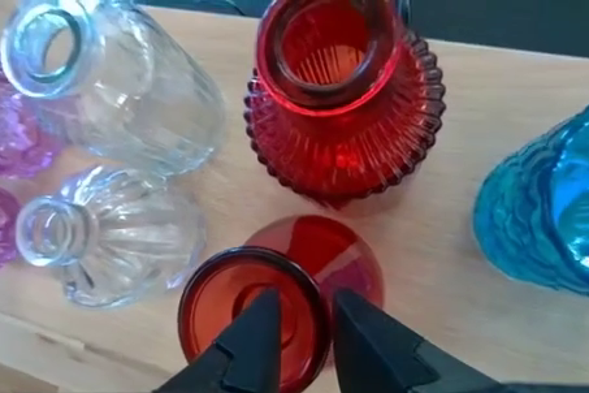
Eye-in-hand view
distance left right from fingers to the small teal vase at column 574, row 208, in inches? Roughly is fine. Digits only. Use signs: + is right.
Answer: 3
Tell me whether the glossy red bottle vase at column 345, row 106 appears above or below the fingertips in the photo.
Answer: above
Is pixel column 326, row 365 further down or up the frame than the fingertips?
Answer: down
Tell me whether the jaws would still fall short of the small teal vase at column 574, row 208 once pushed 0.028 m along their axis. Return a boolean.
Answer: false
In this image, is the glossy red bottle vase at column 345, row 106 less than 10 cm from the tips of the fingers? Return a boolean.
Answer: true
